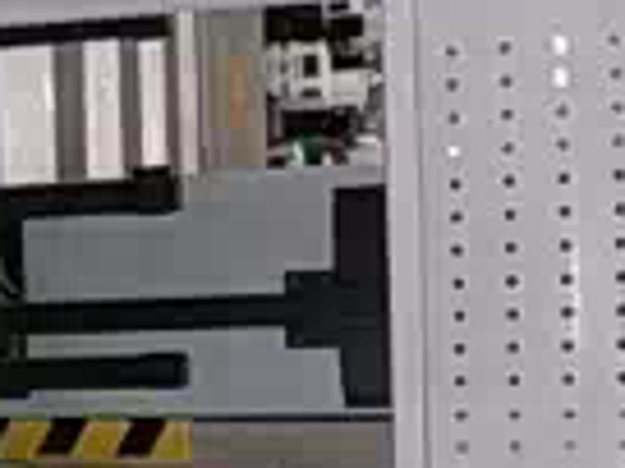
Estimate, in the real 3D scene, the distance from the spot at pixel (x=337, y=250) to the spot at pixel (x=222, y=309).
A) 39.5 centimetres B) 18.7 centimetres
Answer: B
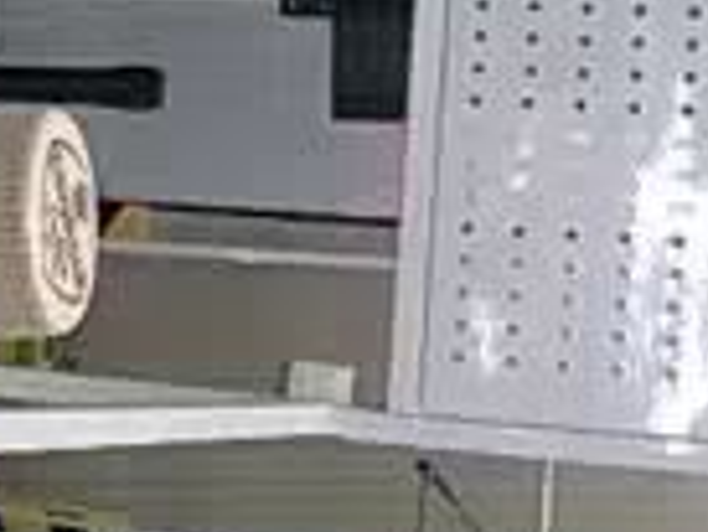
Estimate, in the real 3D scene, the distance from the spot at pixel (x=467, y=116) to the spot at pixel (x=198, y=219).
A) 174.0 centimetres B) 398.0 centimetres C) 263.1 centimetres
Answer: A
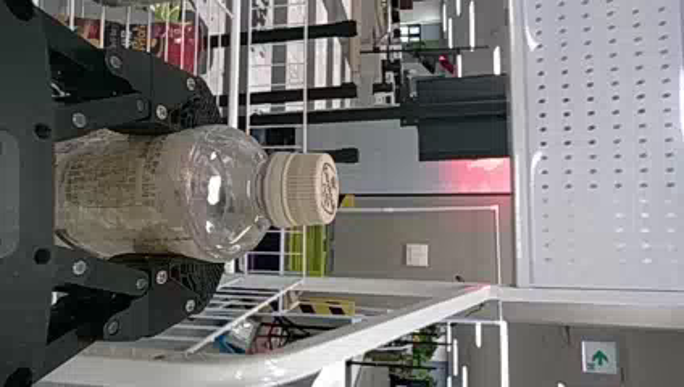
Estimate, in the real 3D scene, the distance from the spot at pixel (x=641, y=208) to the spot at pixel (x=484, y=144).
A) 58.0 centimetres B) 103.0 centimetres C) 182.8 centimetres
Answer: B
